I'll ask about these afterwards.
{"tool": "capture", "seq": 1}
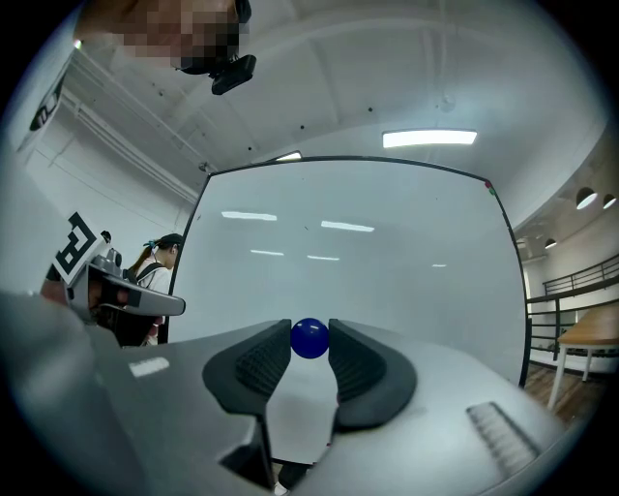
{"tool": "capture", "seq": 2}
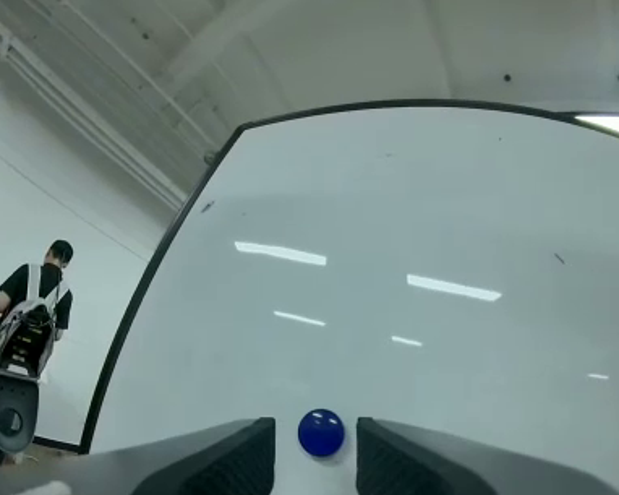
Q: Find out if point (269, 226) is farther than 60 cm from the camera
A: No.
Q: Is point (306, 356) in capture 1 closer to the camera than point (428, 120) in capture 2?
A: Yes.
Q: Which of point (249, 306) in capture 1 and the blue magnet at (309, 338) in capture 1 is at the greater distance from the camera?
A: point (249, 306) in capture 1
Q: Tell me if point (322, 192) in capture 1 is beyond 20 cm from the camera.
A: Yes.
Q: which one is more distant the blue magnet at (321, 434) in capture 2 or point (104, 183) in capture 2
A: point (104, 183) in capture 2
